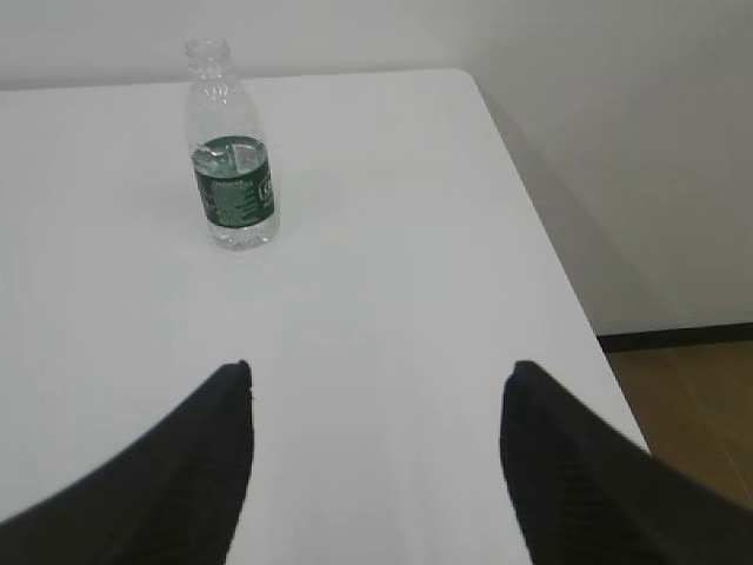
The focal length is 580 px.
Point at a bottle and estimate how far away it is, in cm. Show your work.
Position in the image: (224, 130)
Endpoints: (201, 39), (251, 246)
Span in pixels = √((251 - 201)² + (246 - 39)²) = 213 px
True span ≈ 17.1 cm
Distance from the camera = focal length × true span / span in pixels = 580 × 17.1 / 213 = 46.6 cm
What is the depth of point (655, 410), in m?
1.300
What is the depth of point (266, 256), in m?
0.502
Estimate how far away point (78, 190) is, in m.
0.555
